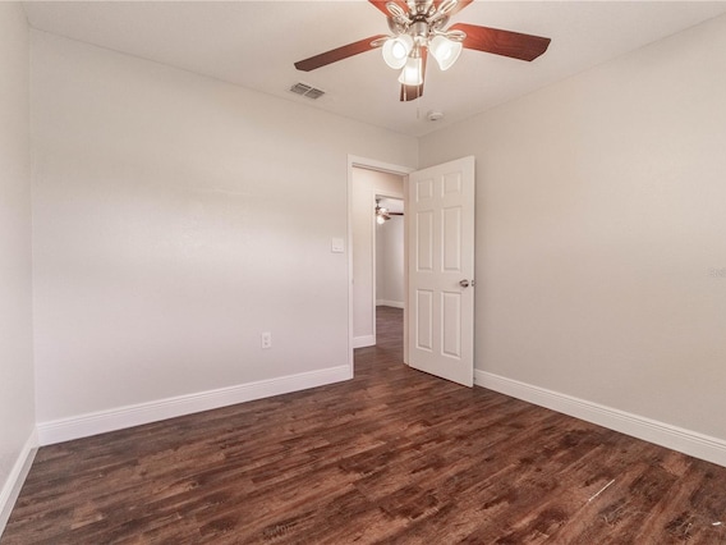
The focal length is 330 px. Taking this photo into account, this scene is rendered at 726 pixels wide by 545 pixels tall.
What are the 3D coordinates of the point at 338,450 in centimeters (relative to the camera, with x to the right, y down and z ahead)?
(-15, 106, 198)

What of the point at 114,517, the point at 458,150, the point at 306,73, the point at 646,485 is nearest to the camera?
the point at 114,517

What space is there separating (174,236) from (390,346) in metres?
3.11

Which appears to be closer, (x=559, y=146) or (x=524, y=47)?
(x=524, y=47)

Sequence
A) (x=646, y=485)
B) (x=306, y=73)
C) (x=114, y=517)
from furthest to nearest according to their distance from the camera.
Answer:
(x=306, y=73)
(x=646, y=485)
(x=114, y=517)

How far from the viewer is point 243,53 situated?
218 centimetres

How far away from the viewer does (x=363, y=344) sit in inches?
181

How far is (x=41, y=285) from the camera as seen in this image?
1920mm

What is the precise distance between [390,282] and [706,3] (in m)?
7.13

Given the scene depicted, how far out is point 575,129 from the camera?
100 inches

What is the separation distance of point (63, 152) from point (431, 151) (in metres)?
3.11

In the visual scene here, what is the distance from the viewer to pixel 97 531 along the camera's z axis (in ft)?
4.34

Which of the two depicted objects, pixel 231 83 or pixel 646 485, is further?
pixel 231 83

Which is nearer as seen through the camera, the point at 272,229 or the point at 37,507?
the point at 37,507

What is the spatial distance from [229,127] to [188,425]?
2.22m

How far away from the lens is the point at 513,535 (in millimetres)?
1401

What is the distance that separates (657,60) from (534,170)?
2.93 feet

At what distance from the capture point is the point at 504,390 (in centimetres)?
298

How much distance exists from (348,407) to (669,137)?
9.07 ft

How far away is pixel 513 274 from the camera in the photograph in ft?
9.69

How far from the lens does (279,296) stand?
9.32 ft

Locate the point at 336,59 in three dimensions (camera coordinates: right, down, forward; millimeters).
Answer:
(-137, -1068, 1677)

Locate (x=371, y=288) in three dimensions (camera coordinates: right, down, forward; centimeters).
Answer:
(10, 23, 481)
